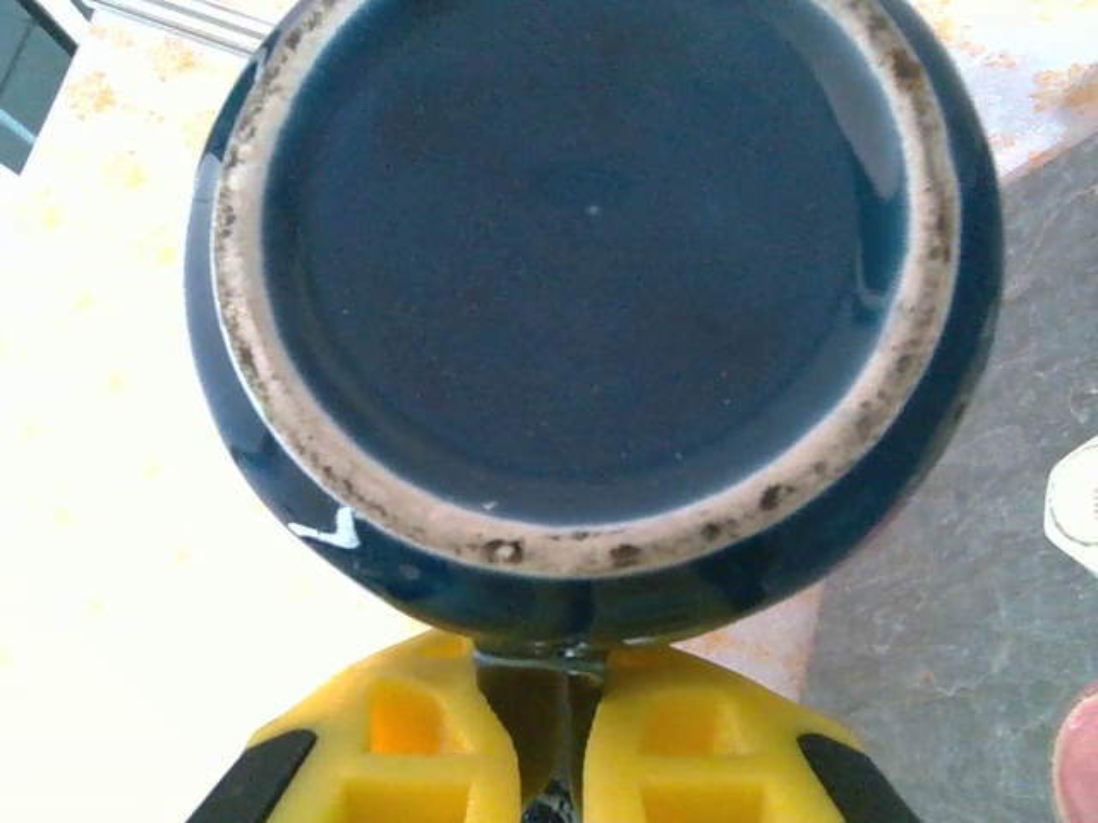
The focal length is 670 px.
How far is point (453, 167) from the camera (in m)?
0.070
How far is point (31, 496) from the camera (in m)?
0.655
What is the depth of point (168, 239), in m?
0.698
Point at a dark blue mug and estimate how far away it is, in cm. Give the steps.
Pixel: (592, 307)
Opposite edges: (191, 326), (992, 326)
Size in pixels = 992 - 191 = 801 px
Real size ≈ 7.7 cm
Depth = focal length * real size / size in pixels = 670 * 7.7 / 801 = 6.4 cm
